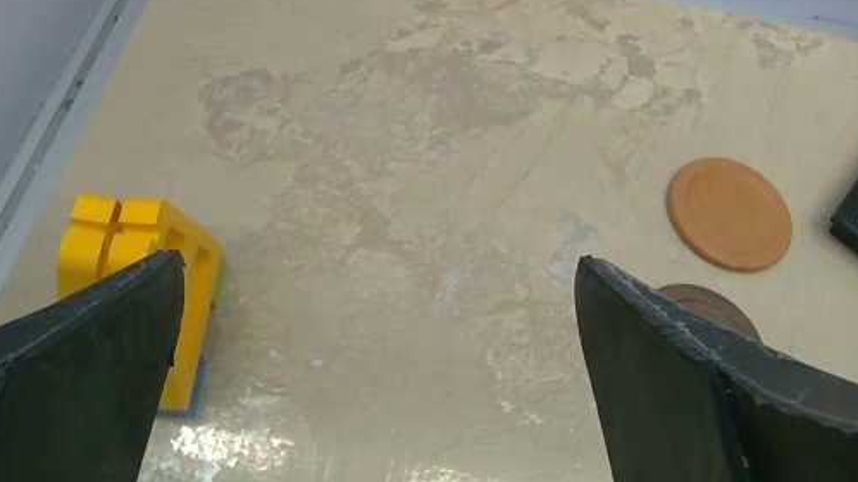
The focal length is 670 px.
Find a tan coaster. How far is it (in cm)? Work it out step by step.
Location: (727, 212)
Opposite edges: (674, 178), (784, 251)
Size in the image = sqrt((784 - 674)^2 + (251 - 178)^2) = 132 px
Physical size ≈ 9.0 cm
Depth = focal length * physical size / size in the image = 670 * 9.0 / 132 = 45.7 cm
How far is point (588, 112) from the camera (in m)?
0.52
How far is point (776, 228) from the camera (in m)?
0.48
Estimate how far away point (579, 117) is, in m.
0.52
